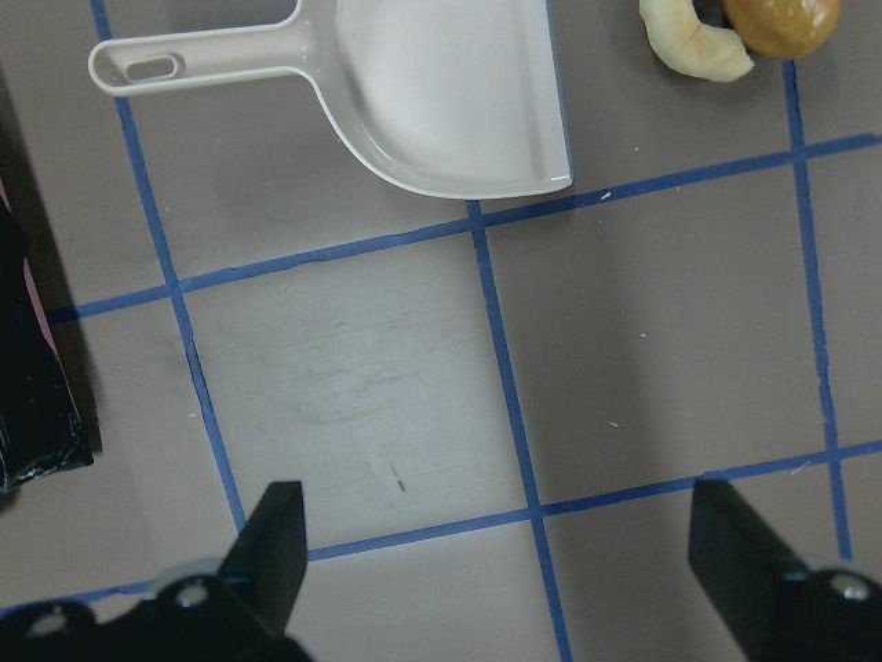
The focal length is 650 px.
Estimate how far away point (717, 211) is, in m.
0.478
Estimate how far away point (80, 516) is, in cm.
53.6
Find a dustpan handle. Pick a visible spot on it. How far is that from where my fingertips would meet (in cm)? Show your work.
Where the fingertips would meet: pixel (498, 485), depth ≈ 15.9 cm
Dustpan handle: pixel (139, 65), depth ≈ 39.8 cm
Ahead = object depth − fingertip depth = 39.8 − 15.9 = 23.9 cm
Right of the fingertips ≈ -20.5 cm
Down from the fingertips ≈ -20.2 cm
Total distance = √(ahead² + right² + down²) = √(23.9² + (-20.5)² + (-20.2)²) = 37.4 cm
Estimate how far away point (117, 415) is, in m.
0.520
